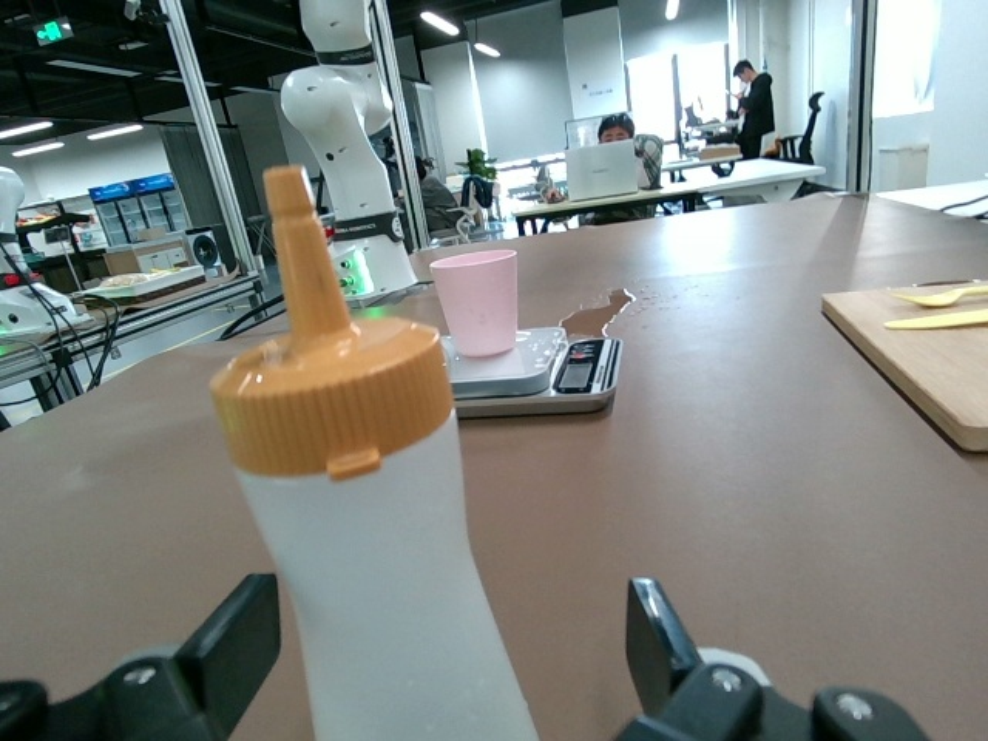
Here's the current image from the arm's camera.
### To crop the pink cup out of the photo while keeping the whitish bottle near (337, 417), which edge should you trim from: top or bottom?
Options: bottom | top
top

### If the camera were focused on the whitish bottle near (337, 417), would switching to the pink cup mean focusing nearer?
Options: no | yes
no

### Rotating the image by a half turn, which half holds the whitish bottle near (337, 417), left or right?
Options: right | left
right

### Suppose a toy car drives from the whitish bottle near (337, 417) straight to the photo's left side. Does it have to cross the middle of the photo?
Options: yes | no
no

